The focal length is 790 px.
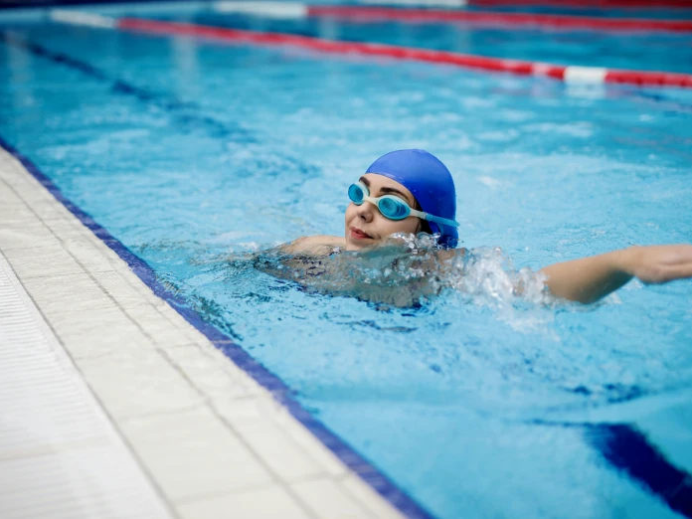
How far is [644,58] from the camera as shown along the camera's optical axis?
9.61m

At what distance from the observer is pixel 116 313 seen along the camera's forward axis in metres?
2.60

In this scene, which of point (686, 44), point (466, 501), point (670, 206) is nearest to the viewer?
point (466, 501)

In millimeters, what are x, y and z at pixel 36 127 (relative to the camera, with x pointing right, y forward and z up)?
(-2627, 6699, 1118)

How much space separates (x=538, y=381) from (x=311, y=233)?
1.92 m

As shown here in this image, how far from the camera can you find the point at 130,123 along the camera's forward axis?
7043 millimetres

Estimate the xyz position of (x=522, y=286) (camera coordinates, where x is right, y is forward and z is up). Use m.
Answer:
(0.59, 2.67, -0.09)

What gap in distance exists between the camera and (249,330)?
2807 mm

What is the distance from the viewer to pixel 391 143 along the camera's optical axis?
6.07m

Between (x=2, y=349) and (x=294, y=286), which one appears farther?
(x=294, y=286)

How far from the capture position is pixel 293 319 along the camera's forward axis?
2905 mm

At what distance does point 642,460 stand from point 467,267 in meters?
0.97

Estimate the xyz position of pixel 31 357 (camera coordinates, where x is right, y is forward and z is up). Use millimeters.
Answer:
(-917, 2301, -285)

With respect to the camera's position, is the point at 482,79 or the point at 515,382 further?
the point at 482,79

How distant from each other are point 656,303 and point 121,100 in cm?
634

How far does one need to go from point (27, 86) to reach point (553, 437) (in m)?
8.22

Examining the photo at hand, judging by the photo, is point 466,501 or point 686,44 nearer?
point 466,501

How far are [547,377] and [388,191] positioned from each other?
0.90 meters

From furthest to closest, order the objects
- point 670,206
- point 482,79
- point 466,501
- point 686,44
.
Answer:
point 686,44
point 482,79
point 670,206
point 466,501

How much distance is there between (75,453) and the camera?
1.83 m

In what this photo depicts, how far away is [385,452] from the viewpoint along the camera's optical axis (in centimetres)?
207

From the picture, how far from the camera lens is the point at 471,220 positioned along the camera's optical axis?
4.35 metres

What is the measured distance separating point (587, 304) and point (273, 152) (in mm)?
3796
